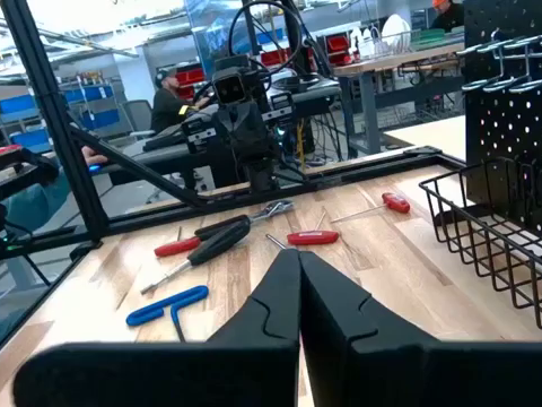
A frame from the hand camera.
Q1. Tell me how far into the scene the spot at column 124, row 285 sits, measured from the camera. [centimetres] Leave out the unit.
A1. 50.4

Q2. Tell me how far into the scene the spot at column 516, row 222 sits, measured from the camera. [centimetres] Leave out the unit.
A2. 41.5

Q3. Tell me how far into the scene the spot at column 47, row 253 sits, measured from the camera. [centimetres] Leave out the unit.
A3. 74.4

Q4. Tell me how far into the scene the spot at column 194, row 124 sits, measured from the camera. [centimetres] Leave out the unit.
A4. 58.6

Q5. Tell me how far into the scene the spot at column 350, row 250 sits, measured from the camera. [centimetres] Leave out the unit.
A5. 47.1

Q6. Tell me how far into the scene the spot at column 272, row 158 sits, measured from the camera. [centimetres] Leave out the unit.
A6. 74.3

